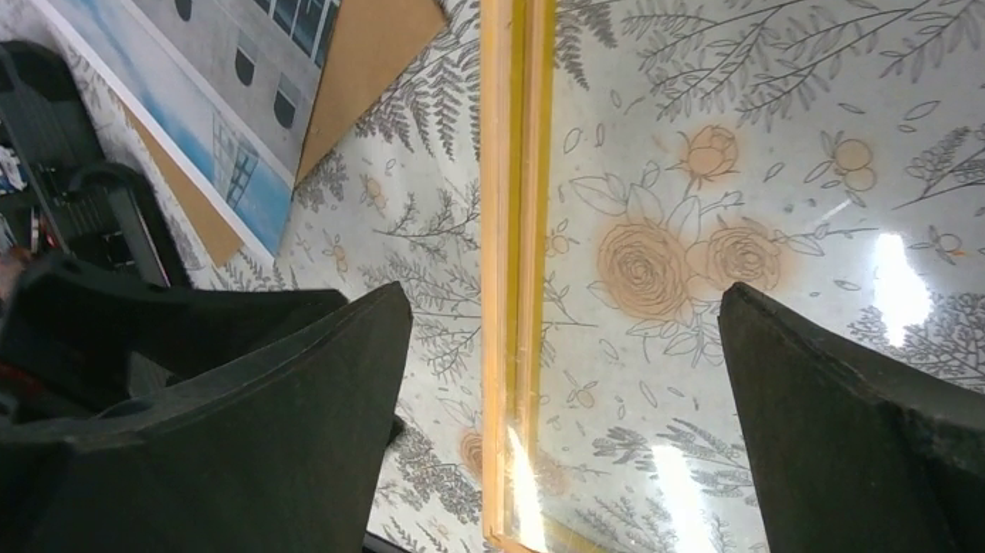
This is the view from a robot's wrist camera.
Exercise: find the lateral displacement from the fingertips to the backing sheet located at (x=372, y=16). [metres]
0.084 metres left
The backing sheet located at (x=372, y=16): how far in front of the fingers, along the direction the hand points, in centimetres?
15.9 centimetres
